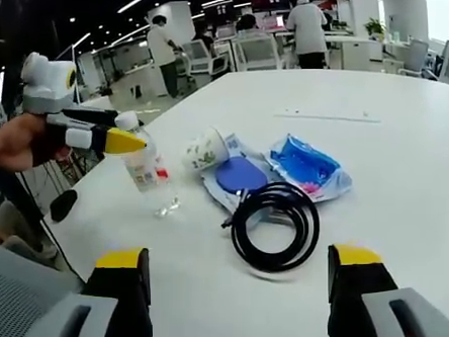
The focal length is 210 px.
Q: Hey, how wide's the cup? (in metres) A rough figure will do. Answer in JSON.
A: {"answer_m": 0.08}
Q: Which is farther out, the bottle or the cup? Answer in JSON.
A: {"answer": "cup"}
